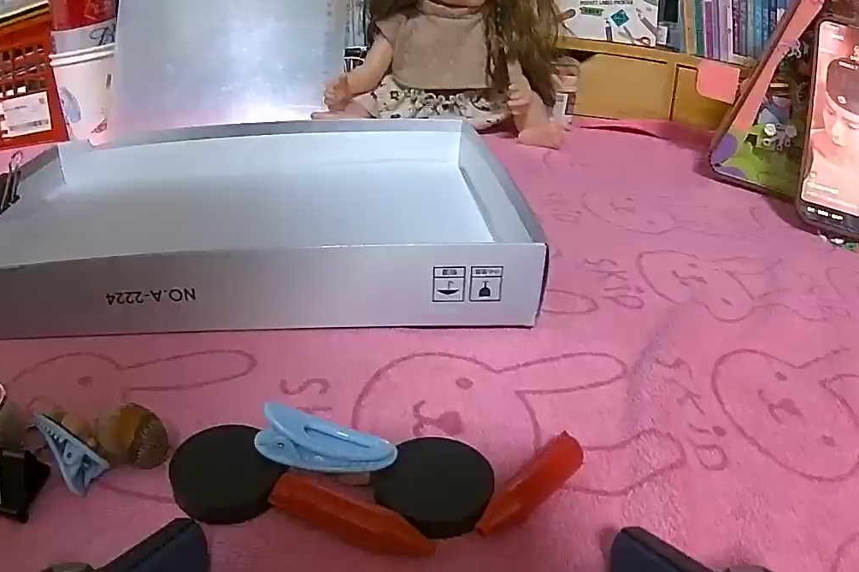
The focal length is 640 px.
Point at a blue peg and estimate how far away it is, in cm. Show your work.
Position in the image: (326, 445)
Opposite edges: (264, 428), (384, 469)
Size in pixels = sqrt((384 - 264)^2 + (469 - 428)^2) = 127 px
Real size: about 3.5 cm
Depth = focal length * real size / size in pixels = 640 * 3.5 / 127 = 17.6 cm
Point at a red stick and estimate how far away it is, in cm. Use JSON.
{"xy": [352, 507], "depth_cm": 15.9}
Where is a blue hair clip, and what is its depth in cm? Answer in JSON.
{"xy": [70, 456], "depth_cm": 16.5}
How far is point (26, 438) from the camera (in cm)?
18.0
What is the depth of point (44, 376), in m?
0.213
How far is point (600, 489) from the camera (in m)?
0.178
